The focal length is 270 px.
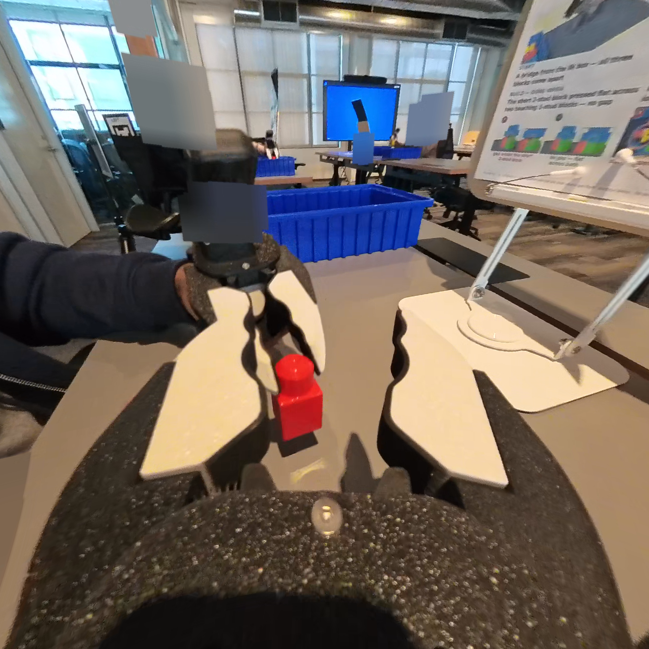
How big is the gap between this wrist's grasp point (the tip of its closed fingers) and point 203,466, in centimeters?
9.7

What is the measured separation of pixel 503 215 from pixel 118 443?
4.981m

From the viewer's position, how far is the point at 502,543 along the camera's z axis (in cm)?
4.8

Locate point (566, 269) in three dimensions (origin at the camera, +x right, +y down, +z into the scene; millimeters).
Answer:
(2111, -482, 2374)

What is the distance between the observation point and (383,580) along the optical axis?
0.043 m

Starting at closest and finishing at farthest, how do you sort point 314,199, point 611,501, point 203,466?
point 203,466
point 611,501
point 314,199

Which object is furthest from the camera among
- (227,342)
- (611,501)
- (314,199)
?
(314,199)

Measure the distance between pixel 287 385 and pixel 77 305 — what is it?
11.12 inches

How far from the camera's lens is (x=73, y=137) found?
3.486 metres

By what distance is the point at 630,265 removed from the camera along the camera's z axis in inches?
95.43

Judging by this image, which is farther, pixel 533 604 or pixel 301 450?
pixel 301 450

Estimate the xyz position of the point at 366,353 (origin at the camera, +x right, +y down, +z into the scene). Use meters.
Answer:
(0.051, 0.035, 0.326)

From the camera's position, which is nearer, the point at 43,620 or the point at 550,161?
the point at 43,620

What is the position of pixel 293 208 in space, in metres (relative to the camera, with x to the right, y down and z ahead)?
(-0.084, -0.312, 0.730)

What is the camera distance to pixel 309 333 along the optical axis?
0.204 meters

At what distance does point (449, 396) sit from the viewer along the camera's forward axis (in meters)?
0.081

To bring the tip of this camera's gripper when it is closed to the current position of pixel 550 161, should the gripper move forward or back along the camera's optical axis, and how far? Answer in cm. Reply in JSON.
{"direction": "forward", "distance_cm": 15.2}

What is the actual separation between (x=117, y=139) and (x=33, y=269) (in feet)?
8.208

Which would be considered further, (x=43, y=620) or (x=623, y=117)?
(x=623, y=117)

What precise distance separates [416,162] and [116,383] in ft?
10.488

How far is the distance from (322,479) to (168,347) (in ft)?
0.819

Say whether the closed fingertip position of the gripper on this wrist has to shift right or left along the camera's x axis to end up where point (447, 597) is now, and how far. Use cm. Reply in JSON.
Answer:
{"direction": "right", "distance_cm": 1.8}

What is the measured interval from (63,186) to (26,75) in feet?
3.302

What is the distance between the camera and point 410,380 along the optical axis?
3.37 inches

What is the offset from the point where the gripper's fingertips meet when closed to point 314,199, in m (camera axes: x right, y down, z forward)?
(-0.027, -0.331, 0.592)

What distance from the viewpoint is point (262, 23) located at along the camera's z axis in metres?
4.793

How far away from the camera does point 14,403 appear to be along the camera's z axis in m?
0.254
